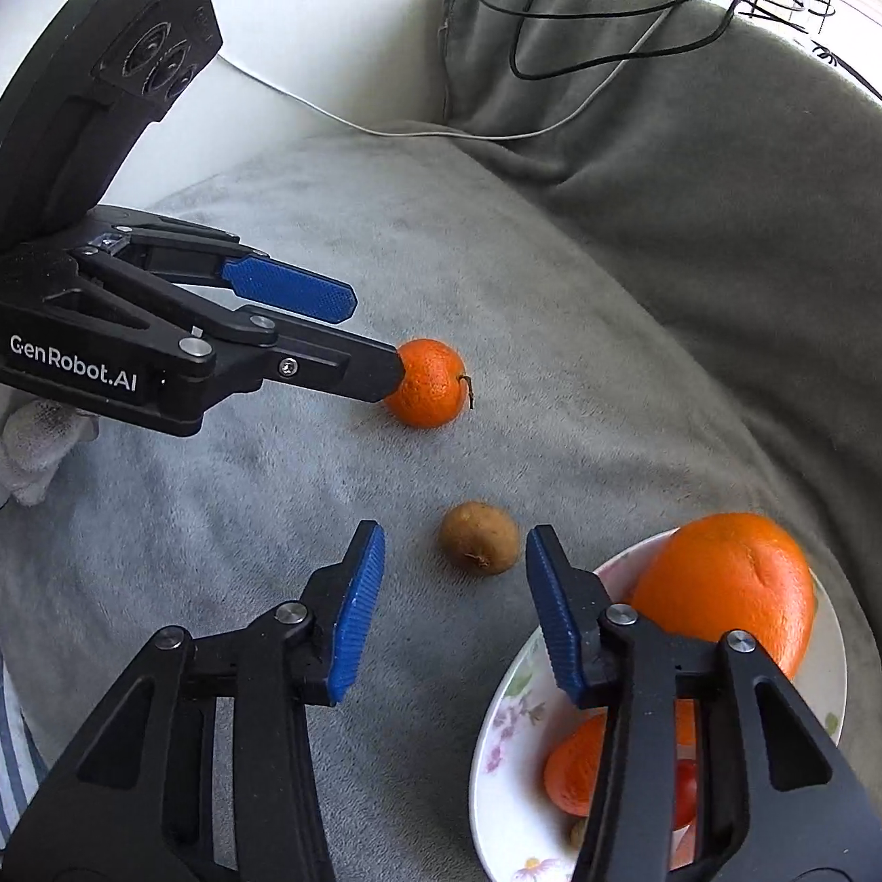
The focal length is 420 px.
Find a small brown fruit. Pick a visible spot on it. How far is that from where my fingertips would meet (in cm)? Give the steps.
Where the fingertips would meet: at (454, 544), depth ≈ 12.9 cm
Small brown fruit: at (480, 547), depth ≈ 13.7 cm
Ahead = object depth - fingertip depth = 13.7 - 12.9 = 0.8 cm
Right of the fingertips ≈ 0.9 cm
Down from the fingertips ≈ 0.3 cm
Total distance = sqrt(ahead^2 + right^2 + down^2) = sqrt(0.8^2 + 0.9^2 + 0.3^2) = 1.2 cm
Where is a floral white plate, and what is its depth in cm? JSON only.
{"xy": [503, 740], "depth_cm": 10.2}
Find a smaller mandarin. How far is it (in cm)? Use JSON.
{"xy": [574, 774], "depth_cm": 9.1}
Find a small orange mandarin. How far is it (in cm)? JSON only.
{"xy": [426, 382], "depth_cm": 15.8}
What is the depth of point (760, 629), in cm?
7.6
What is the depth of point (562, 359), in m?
0.20
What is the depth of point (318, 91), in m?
0.27
